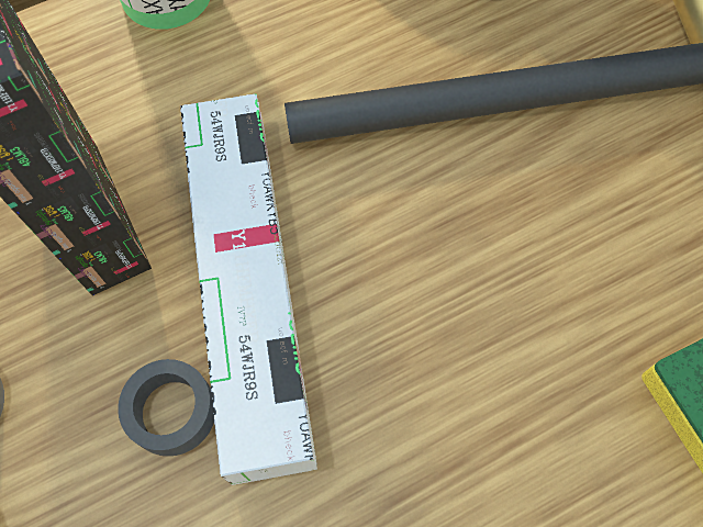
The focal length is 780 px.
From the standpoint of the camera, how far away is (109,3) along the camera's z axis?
20.69 inches

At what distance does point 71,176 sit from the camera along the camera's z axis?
342 mm

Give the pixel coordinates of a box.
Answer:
(245, 294)

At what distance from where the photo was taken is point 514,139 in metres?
0.478

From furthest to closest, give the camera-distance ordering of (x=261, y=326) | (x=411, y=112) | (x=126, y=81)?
(x=126, y=81), (x=411, y=112), (x=261, y=326)

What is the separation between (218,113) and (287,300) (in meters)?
0.123

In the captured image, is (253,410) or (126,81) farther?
(126,81)

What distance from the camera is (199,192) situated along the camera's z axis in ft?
1.404

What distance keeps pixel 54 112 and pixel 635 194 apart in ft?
1.064

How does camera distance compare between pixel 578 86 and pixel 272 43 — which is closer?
pixel 578 86

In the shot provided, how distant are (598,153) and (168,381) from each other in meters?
0.287

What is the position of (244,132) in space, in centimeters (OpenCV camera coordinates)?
(-6.1, -7.5, 44.3)

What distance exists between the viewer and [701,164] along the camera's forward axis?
47.0 centimetres

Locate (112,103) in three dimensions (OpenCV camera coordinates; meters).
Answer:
(-0.152, -0.102, 0.494)

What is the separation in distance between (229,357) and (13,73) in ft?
0.563

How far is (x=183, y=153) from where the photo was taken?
479mm

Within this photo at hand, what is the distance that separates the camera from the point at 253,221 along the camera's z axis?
42.1 cm

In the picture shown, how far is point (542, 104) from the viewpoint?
474 millimetres
